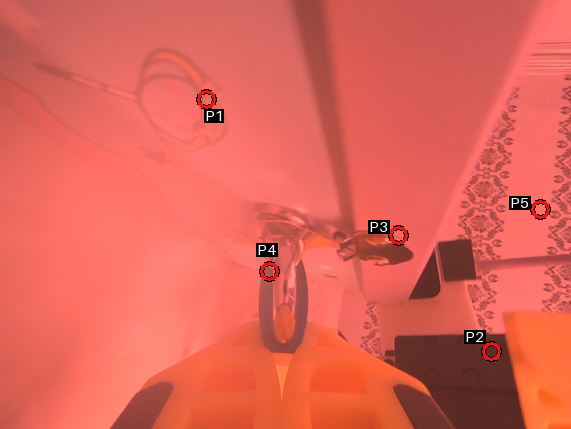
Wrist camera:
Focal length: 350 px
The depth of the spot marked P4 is 8.3 centimetres.
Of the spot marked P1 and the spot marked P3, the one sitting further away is the spot marked P3.
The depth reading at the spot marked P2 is 14.9 centimetres.
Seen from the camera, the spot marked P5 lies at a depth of 56.9 centimetres.
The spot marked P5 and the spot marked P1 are 67.9 centimetres apart.
